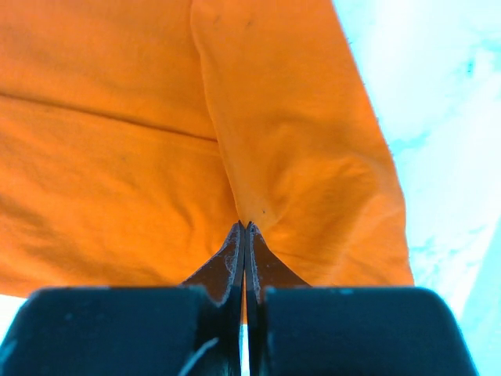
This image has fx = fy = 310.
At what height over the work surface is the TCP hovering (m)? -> 0.060 m.
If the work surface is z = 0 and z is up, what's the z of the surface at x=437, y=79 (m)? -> 0.000 m.
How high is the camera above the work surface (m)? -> 0.195 m.
